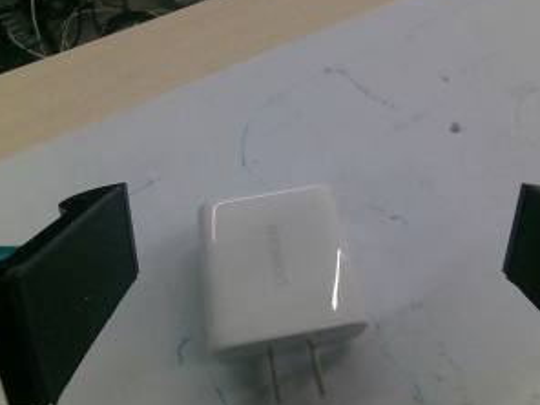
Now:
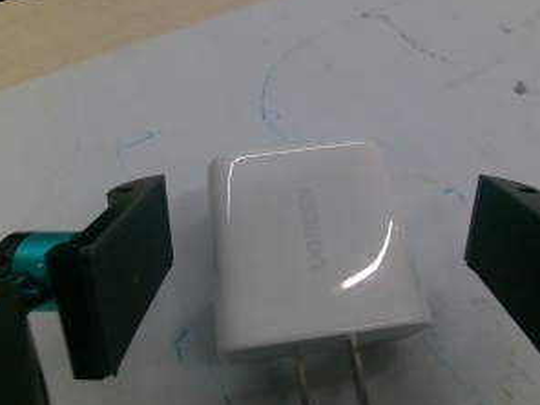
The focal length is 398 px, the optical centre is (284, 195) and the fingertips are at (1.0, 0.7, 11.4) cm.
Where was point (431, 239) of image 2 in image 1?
[380, 258]
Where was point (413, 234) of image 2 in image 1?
[365, 254]
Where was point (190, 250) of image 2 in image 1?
[186, 276]
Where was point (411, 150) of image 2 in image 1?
[365, 185]
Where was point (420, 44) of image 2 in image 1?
[373, 93]
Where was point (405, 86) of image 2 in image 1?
[360, 131]
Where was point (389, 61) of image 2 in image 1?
[347, 109]
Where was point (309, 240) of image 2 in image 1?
[275, 265]
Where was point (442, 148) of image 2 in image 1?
[390, 182]
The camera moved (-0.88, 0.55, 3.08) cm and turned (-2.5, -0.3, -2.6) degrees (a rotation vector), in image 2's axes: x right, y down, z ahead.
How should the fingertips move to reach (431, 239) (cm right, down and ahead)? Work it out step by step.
Same point in image 1: (380, 258)
Lens distortion: small
Corrected for the turn = (380, 258) rotated by (2.5, 0.3, 2.6) degrees = (379, 245)
Disparity in x = 379 - 431 = -52 px
Pixels from centre = 379 - 284 = 95 px
Depth = (focal length × move right - pixels from centre × move ahead) / disparity = (398 × (-0.88) - 95 × 3.08) / (-52) = (-350.24 - 292.6) / (-52) = -642.84 / (-52) = 12.4 cm
Right of the camera = (x - centre x) × depth / focal length = (431 - 284) × 12.4 / 398 = 4.6 cm
Down from the camera = (y - centre y) × depth / focal length = (239 - 195) × 12.4 / 398 = 1.4 cm
From the fingertips = (right, down, depth) - fingertips = (4.6, 1.4, 12.4) - (1.0, 0.7, 11.4) = (3.6, 0.7, 1.0) cm
Between the fingers? maybe
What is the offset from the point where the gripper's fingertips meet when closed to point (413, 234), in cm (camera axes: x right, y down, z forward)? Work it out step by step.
Same point in image 1: (365, 254)
Lens distortion: small
Corrected for the turn = (365, 254) rotated by (2.5, 0.3, 2.6) degrees = (364, 240)
Disparity in x = 364 - 413 = -49 px
Pixels from centre = 364 - 284 = 80 px
Depth = (focal length × move right - pixels from centre × move ahead) / disparity = (398 × (-0.88) - 80 × 3.08) / (-49) = (-350.24 - 246.4) / (-49) = -596.64 / (-49) = 12.2 cm
Right of the camera = (x - centre x) × depth / focal length = (413 - 284) × 12.2 / 398 = 4.0 cm
Down from the camera = (y - centre y) × depth / focal length = (234 - 195) × 12.2 / 398 = 1.2 cm
From the fingertips = (right, down, depth) - fingertips = (4.0, 1.2, 12.2) - (1.0, 0.7, 11.4) = (3.0, 0.5, 0.8) cm
Between the fingers? maybe
